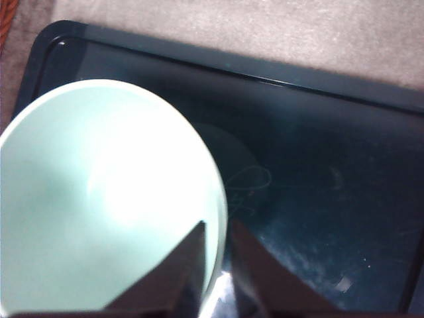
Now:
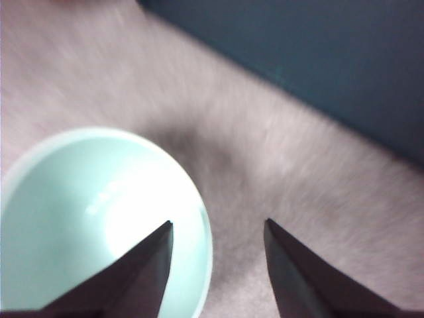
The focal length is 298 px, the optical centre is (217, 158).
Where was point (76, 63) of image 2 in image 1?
out of view
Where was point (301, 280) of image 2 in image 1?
on the gripper
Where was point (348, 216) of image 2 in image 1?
out of view
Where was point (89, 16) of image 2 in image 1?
out of view
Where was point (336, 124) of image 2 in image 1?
out of view
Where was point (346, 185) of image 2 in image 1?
out of view
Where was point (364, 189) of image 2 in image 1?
out of view
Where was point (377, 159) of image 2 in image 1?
out of view
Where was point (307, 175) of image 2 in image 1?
out of view
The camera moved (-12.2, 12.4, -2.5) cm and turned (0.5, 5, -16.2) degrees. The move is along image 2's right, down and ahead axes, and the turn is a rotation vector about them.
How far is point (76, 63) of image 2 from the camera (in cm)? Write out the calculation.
Same point in image 1: out of view, so can't triangulate
Estimated depth ≈ 22.3 cm
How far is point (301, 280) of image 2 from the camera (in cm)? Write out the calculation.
Same point in image 1: it moves with the camera, so can't triangulate
Estimated depth ≈ 8.0 cm
